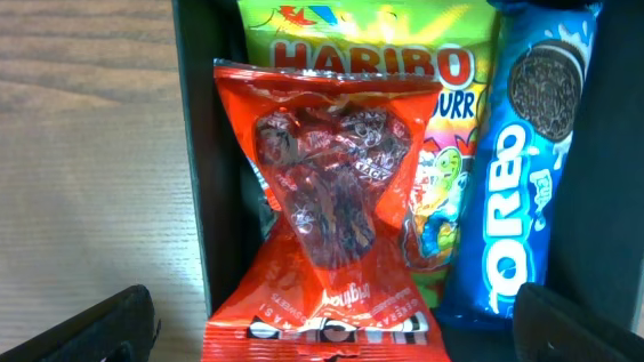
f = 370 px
**Question:** Depth of pixel (81,329) from the viewer?
**Answer:** approximately 7.0 centimetres

**Question:** Depth of pixel (241,358) from the viewer?
**Answer:** approximately 15.7 centimetres

**Question:** Depth of pixel (525,252) from the viewer?
**Answer:** approximately 19.0 centimetres

**Question:** Depth of pixel (485,61) from the viewer?
**Answer:** approximately 19.6 centimetres

**Question:** Depth of pixel (407,96) from the viewer?
**Answer:** approximately 18.3 centimetres

